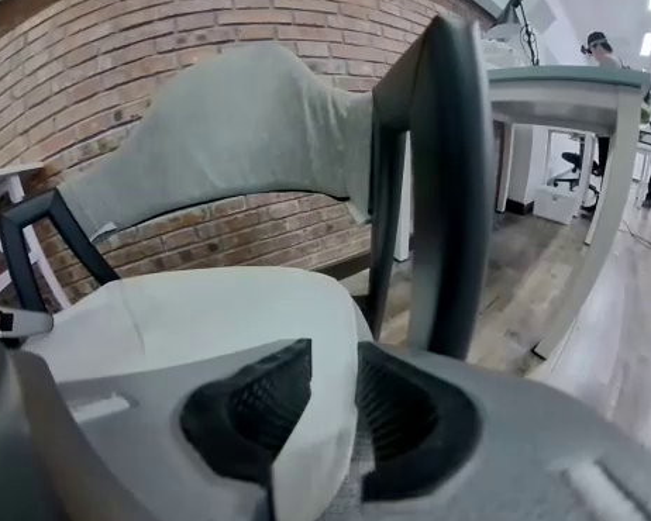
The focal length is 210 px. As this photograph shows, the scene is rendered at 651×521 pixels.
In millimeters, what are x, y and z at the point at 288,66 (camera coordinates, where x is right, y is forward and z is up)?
(-58, 239, 284)

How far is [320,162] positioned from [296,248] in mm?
585

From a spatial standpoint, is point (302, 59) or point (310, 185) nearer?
point (310, 185)

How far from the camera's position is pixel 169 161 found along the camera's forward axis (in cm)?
30.5

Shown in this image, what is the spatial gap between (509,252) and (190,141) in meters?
1.414

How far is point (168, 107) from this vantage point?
0.891ft

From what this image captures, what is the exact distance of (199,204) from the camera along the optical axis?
358 mm

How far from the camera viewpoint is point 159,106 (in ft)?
0.876

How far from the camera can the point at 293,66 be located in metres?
0.236

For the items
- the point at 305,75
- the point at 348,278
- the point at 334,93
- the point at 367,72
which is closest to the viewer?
the point at 334,93

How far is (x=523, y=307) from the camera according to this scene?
65.4 centimetres

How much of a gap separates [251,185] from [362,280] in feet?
2.401

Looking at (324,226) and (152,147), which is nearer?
(152,147)

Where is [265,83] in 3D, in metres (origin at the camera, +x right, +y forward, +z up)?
(-0.095, 0.259, 0.271)

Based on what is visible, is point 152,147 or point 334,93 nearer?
point 334,93

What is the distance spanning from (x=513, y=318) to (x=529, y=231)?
3.025 ft

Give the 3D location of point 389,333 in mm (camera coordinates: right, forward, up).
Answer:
(217, 702, -251)

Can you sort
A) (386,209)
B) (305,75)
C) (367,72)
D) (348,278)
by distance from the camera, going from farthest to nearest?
(348,278) → (367,72) → (305,75) → (386,209)

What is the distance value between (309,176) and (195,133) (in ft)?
0.764

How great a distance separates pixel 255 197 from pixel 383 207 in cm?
60.2

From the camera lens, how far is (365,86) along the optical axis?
2.068ft

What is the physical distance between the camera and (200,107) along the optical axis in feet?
0.930

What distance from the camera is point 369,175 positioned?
167mm
